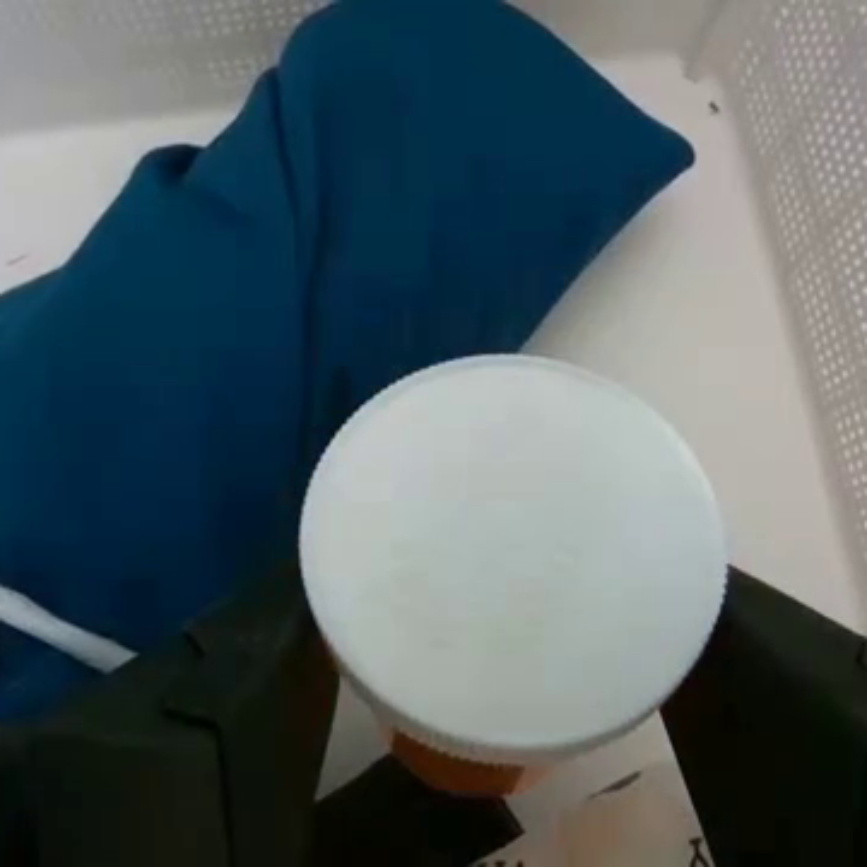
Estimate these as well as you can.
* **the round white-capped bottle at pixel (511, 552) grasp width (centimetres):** 4.4
